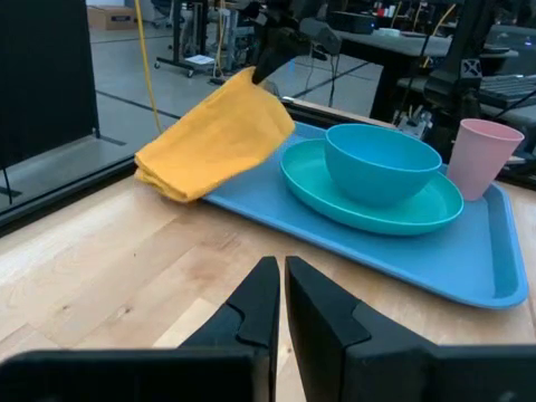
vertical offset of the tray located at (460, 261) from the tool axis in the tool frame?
Down 5.7 inches

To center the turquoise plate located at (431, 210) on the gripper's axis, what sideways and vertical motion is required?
Right 9.4 inches, down 4.5 inches

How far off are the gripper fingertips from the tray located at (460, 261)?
~15.1 inches

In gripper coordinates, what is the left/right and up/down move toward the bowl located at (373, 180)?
Right 5.6 inches, down 2.5 inches

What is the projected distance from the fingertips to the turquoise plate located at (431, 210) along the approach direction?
~13.9 inches

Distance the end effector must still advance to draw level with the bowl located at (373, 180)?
~12.6 inches

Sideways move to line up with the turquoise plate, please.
Right 9.4 inches

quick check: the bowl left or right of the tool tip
Right

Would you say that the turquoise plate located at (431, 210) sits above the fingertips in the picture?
Yes

